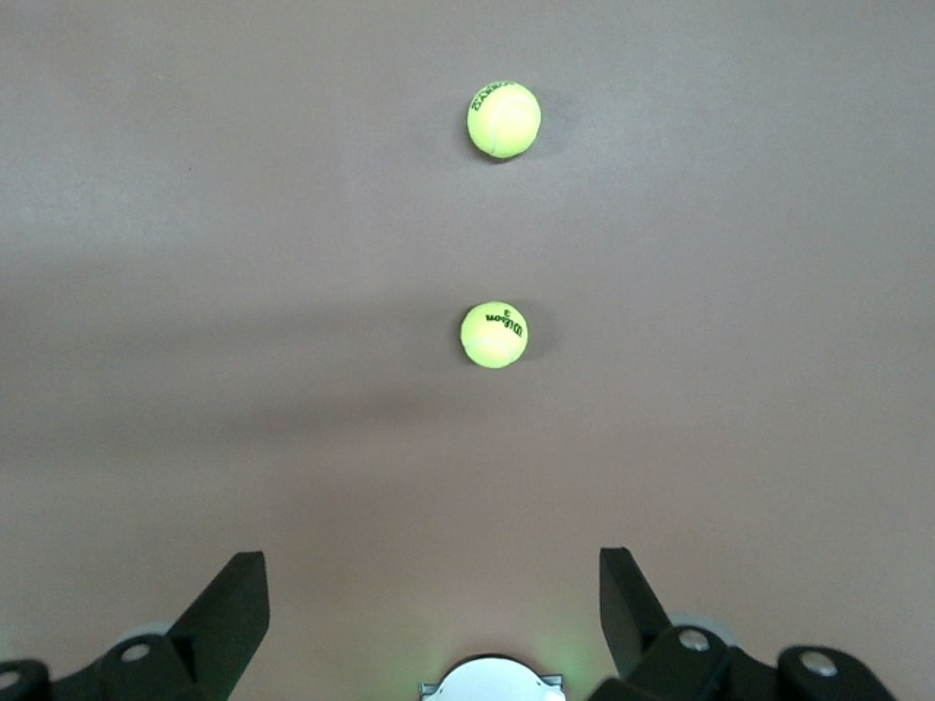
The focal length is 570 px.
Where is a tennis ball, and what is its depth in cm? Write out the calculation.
Location: (504, 116)
Edge pixels: (504, 81), (504, 158)
Apparent size = 158 - 81 = 77 px
True size ≈ 6.7 cm
Depth = focal length × true size / apparent size = 570 × 6.7 / 77 = 49.6 cm
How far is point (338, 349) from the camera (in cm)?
62.4
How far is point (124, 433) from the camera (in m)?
0.650
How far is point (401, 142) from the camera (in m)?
0.571
